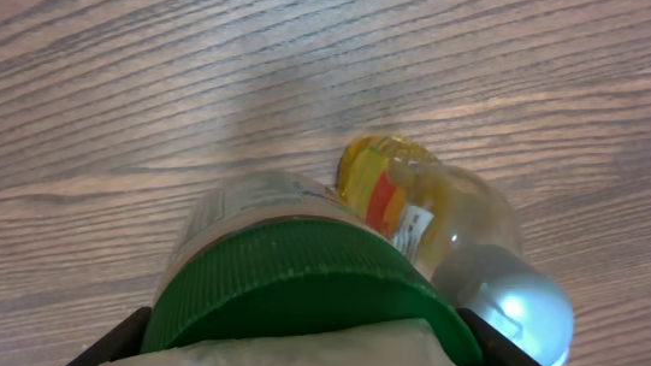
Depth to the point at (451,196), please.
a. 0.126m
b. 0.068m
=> a
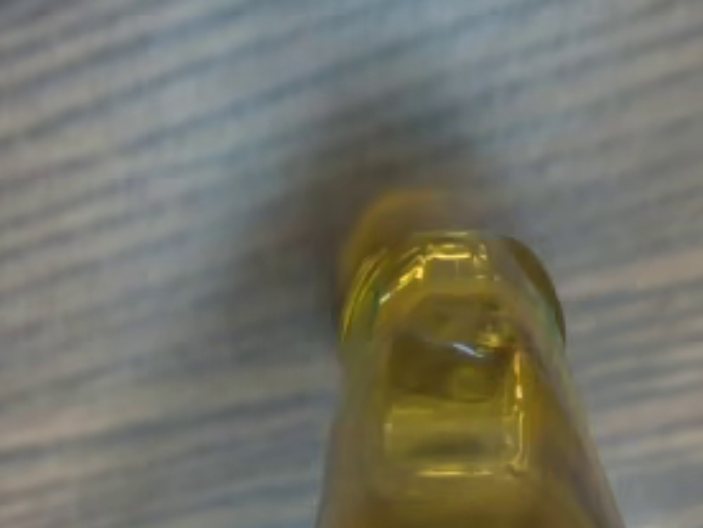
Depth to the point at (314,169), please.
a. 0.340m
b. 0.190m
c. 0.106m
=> b
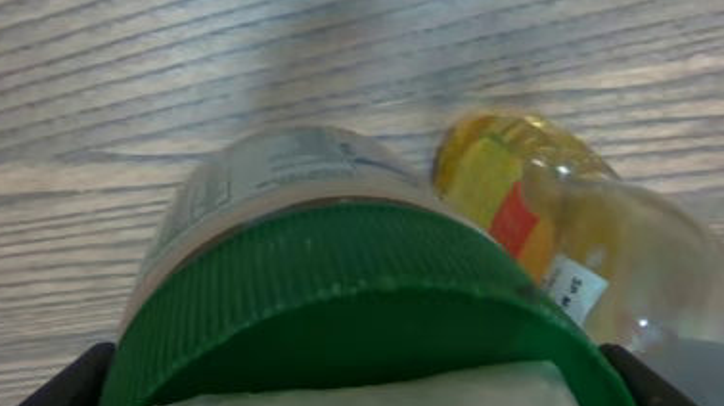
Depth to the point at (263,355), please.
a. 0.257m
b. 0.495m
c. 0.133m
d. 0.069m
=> d
